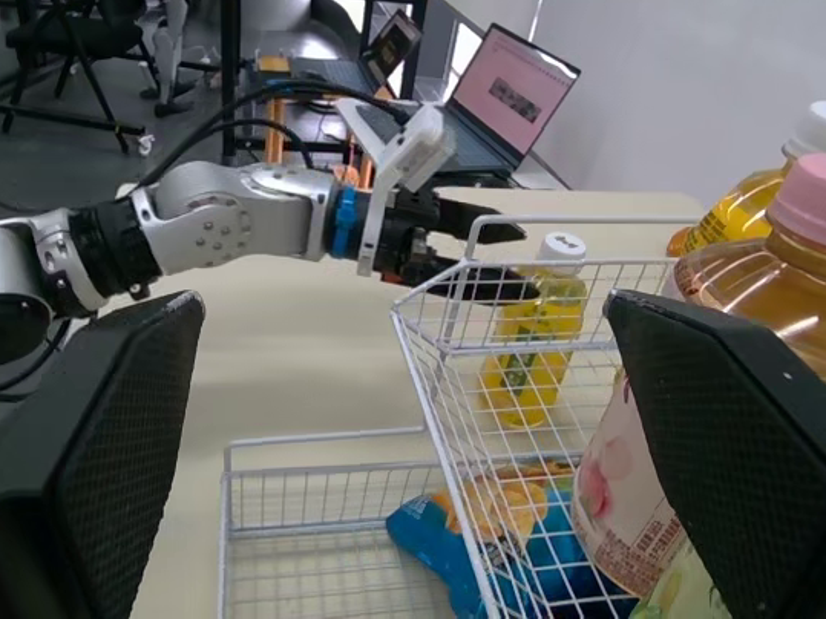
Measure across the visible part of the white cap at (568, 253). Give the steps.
Real size ≈ 3.0 cm
Opposite edges: (542, 241), (583, 261)
Size in pixels = √((583 − 542)² + (261 − 241)²) = 46 px
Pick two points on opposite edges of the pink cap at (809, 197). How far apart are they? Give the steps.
Real size ≈ 2.2 cm
Opposite edges: (809, 155), (809, 238)
Size in pixels = 238 − 155 = 83 px
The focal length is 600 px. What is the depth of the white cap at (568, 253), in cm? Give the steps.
Distance from the camera = focal length × real size / size in pixels = 600 × 3.0 / 46 = 39.1 cm
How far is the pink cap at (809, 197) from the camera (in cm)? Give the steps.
Distance from the camera = focal length × real size / size in pixels = 600 × 2.2 / 83 = 15.9 cm
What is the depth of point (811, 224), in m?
0.149
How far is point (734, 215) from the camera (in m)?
0.225
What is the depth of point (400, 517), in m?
0.365
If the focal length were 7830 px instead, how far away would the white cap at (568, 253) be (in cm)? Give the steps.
Distance from the camera = focal length × real size / size in pixels = 7830 × 3.0 / 46 = 510.7 cm
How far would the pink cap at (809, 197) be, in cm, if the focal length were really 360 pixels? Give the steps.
Distance from the camera = focal length × real size / size in pixels = 360 × 2.2 / 83 = 9.5 cm
